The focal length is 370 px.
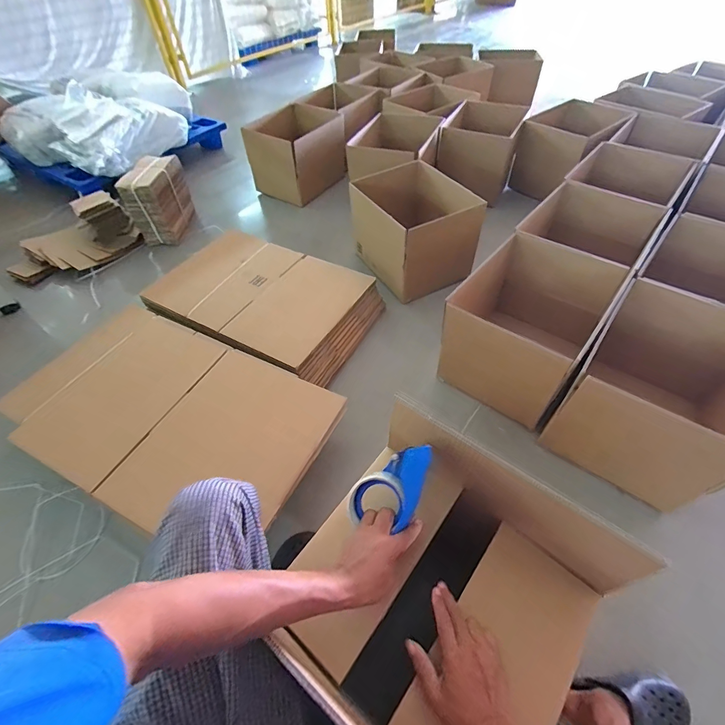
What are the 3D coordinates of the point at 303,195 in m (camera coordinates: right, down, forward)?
(-0.279, -0.793, 1.757)

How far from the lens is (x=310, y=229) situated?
71.36 inches

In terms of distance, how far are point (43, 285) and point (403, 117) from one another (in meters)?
1.633

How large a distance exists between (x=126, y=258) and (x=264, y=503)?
1240mm

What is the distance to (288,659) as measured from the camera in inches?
15.04

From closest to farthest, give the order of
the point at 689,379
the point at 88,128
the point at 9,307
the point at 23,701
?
the point at 23,701 → the point at 689,379 → the point at 9,307 → the point at 88,128

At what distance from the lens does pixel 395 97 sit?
5.979ft

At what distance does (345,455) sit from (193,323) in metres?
0.621

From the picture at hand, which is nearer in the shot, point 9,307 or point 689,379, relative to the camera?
point 689,379

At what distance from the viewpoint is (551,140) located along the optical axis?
157.6 centimetres

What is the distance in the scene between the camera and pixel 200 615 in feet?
1.052

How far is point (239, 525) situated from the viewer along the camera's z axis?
472mm

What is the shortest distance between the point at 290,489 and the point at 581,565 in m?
0.544

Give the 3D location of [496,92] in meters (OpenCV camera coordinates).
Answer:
(0.745, -1.502, 2.056)

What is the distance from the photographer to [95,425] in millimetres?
1045

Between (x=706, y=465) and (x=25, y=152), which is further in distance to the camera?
(x=25, y=152)

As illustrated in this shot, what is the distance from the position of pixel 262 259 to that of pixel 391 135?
2.849ft

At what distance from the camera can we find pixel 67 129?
156.5cm

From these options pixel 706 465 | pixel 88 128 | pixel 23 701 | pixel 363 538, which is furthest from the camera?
pixel 88 128

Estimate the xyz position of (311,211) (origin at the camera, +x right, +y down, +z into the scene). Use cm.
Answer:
(-24.8, -73.9, 180.7)

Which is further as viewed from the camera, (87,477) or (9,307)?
(9,307)

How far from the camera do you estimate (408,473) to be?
524 mm

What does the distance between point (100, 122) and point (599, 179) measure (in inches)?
82.13
